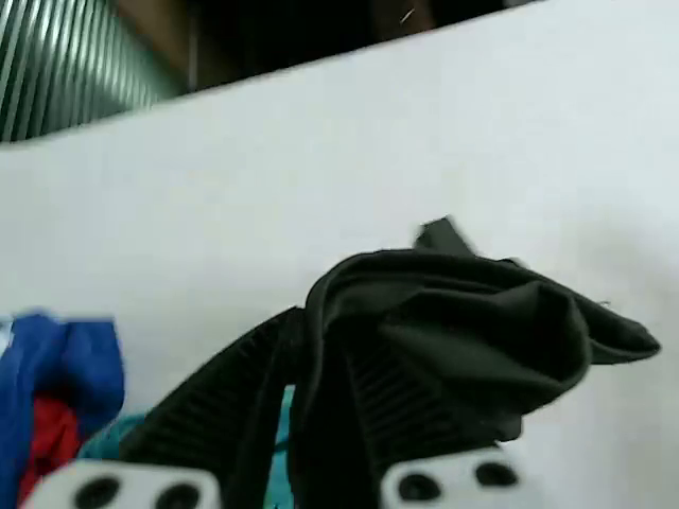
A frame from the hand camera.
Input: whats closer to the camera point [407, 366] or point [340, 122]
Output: Point [407, 366].
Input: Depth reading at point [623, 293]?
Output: 362 millimetres.
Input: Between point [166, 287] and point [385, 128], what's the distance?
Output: 271 millimetres.
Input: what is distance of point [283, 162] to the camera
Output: 505 millimetres.
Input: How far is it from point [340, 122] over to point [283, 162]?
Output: 74 millimetres.
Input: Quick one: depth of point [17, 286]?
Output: 515 millimetres.
